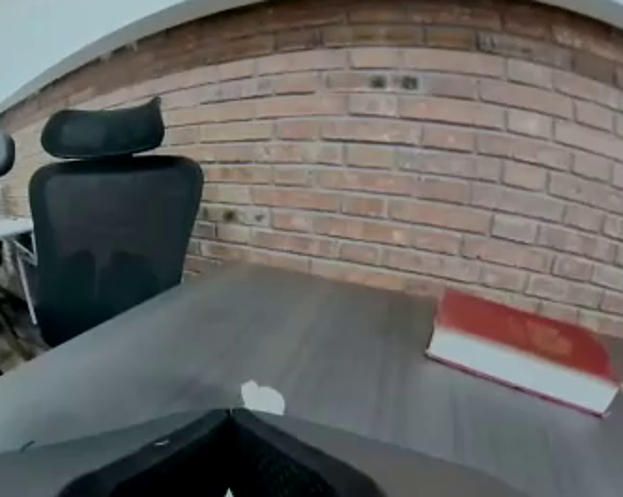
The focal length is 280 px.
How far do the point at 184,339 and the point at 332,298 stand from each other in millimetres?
288

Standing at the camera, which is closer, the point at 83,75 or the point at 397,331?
the point at 397,331

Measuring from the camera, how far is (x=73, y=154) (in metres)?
0.569

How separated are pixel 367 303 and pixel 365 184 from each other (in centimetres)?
31.2

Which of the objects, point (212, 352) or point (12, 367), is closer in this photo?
point (212, 352)

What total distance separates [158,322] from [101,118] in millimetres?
604

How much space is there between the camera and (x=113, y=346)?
11.59 inches

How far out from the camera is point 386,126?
66.4 cm

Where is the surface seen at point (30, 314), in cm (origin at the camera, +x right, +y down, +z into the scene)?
(-202.3, 46.4, 138.1)

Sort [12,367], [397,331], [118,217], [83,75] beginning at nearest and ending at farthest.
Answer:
[397,331] → [118,217] → [83,75] → [12,367]

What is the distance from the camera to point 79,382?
221mm

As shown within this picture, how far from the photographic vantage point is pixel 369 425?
253 millimetres

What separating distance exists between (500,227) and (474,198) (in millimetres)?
91

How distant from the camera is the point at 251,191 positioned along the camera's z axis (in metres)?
0.782

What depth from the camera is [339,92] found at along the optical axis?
0.671m

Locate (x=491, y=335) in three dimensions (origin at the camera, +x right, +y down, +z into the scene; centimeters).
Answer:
(24.3, 10.9, 35.4)

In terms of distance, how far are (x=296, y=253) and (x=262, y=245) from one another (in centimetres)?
10.3

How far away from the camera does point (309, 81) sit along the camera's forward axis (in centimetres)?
68.0

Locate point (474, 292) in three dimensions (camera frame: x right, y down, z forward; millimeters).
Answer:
(411, 102, 689)

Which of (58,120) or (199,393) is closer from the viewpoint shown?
(199,393)

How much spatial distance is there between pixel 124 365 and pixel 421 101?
0.771 metres

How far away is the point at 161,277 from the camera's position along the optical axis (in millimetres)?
641

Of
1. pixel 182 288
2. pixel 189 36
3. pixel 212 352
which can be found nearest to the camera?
pixel 212 352
